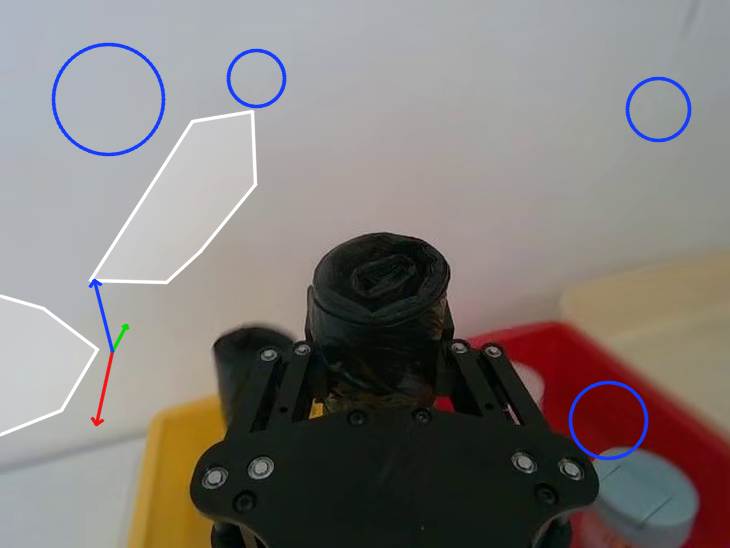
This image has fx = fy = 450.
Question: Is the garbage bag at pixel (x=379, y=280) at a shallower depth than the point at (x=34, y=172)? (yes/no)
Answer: yes

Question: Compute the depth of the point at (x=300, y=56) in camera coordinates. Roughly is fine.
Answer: 341 mm

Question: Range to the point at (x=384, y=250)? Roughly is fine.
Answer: 155 mm

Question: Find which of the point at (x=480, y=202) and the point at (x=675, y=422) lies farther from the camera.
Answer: the point at (x=480, y=202)

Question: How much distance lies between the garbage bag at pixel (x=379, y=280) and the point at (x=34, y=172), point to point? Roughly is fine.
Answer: 291 mm

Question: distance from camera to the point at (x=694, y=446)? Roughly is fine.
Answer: 303 mm

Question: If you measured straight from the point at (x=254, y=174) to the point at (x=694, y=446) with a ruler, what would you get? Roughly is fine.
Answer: 369 mm

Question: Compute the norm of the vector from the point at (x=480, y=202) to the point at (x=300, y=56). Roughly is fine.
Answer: 214 mm

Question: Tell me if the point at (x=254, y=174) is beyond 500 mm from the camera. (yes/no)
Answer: no

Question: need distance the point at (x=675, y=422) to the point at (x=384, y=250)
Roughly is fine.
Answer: 290 mm

